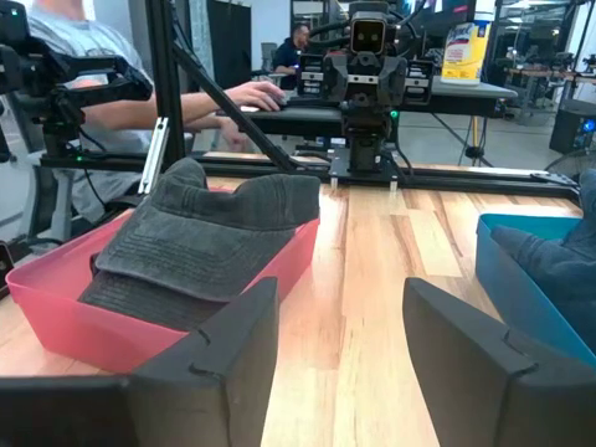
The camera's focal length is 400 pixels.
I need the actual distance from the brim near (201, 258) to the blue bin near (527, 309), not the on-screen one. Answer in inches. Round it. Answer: 11
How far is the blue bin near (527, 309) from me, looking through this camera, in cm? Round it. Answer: 33
